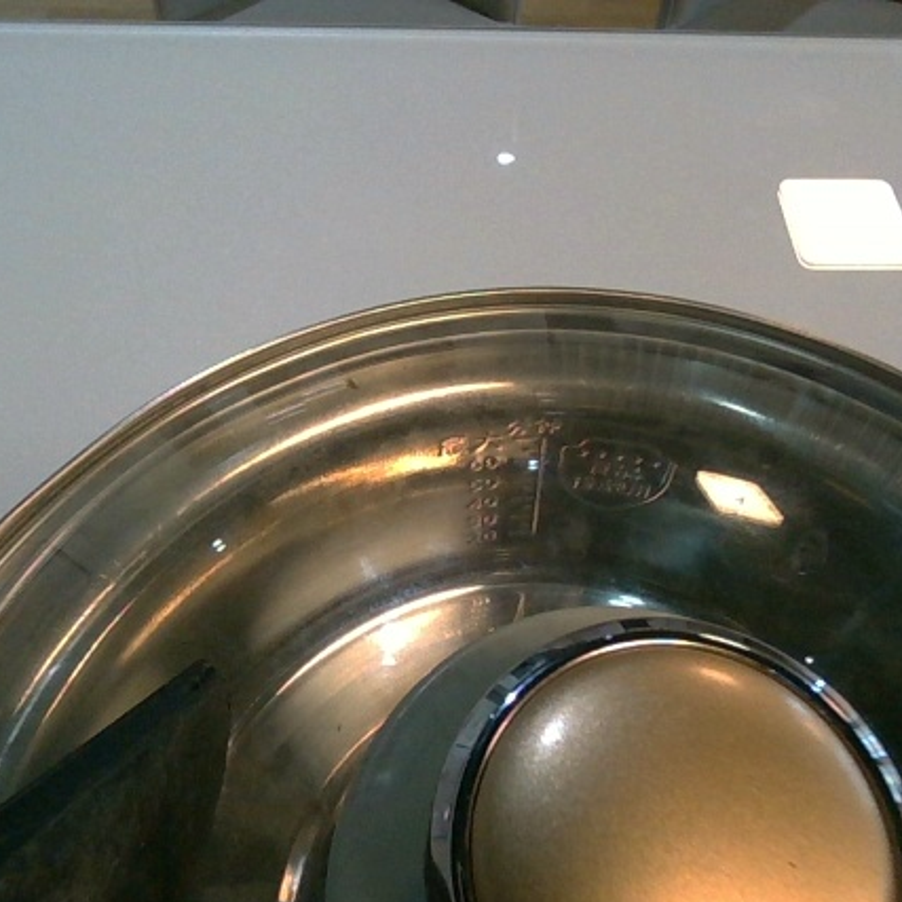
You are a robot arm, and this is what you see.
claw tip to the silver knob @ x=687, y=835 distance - 0.029 m
